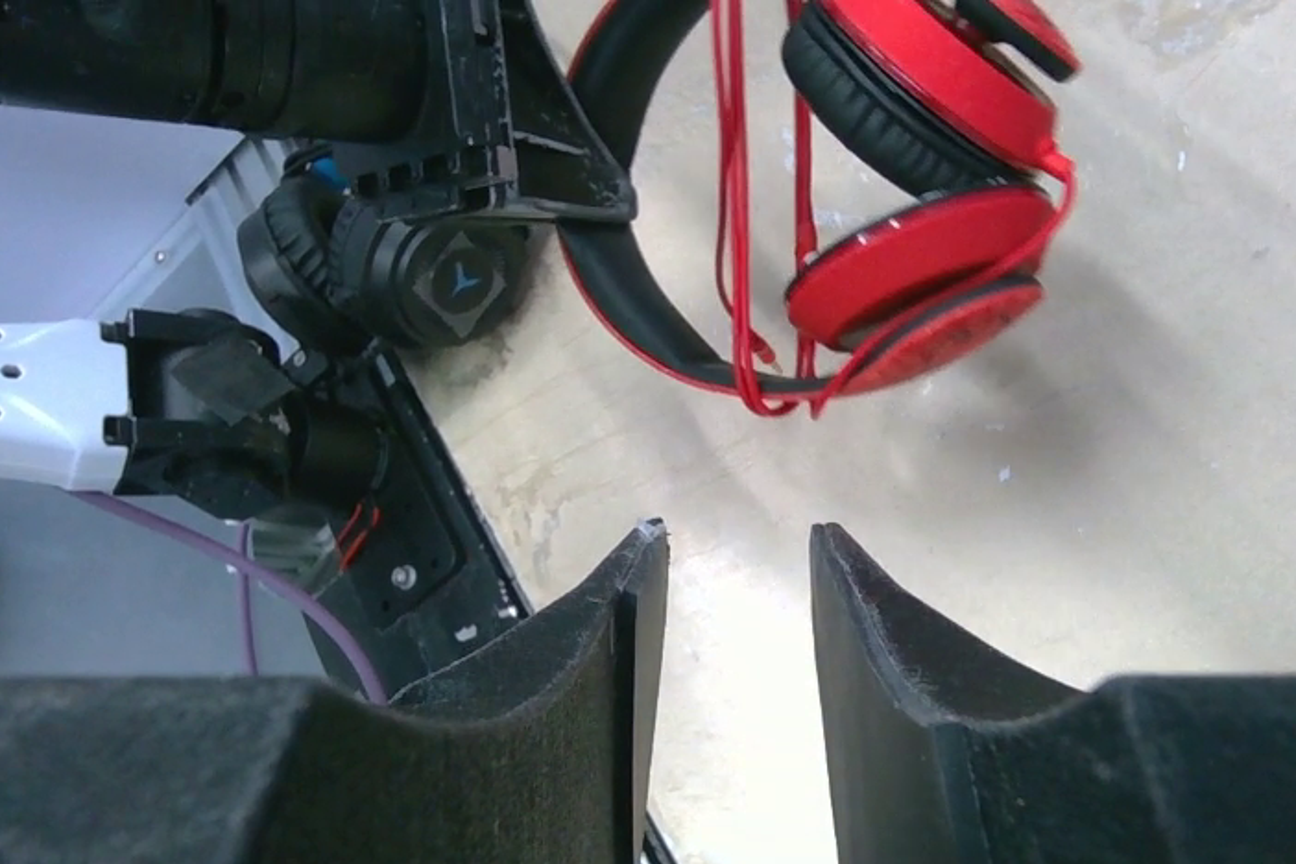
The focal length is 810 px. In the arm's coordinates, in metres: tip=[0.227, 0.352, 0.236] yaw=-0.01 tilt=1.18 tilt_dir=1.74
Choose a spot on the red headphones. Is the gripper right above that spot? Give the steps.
Red headphones: pixel (918, 287)
Where the gripper would land: (941, 606)
Offset right in the image ≈ 0.023 m, ignoring height (the point only appears left of the landing spot because of the viewpoint)
Offset up in the image ≈ 0.082 m
Image right, in the arm's axes = (cos(yaw), sin(yaw)) = (cos(-0.01), sin(-0.01)) = (1.000, -0.010)
Image up, in the arm's axes = (-sin(yaw), cos(yaw)) = (0.010, 1.000)
Move = offset right × image right + offset up × image up = 0.023 × (1.000, -0.010) + 0.082 × (0.010, 1.000) = (0.024, 0.082) m
Target = tip + move = (0.227, 0.352) + (0.024, 0.082) = (0.251, 0.434) m
Distance to move = √(0.024² + 0.082²) = 0.085 m
Lined up (within 0.02 m)? 0.085 ≥ 0.02, so no
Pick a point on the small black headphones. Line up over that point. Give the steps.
Small black headphones: pixel (359, 277)
Where the gripper would land: (941, 606)
Offset right in the image ≈ -0.257 m
Offset up in the image ≈ 0.159 m
Image right, in the arm's axes = (cos(yaw), sin(yaw)) = (cos(-0.01), sin(-0.01)) = (1.000, -0.010)
Image up, in the arm's axes = (-sin(yaw), cos(yaw)) = (0.010, 1.000)
Move = offset right × image right + offset up × image up = -0.257 × (1.000, -0.010) + 0.159 × (0.010, 1.000) = (-0.255, 0.162) m
Target = tip + move = (0.227, 0.352) + (-0.255, 0.162) = (-0.028, 0.514) m
Distance to move = √((-0.255)² + 0.162²) = 0.302 m
Already lined up (within 0.02 m)? 0.302 ≥ 0.02, so no
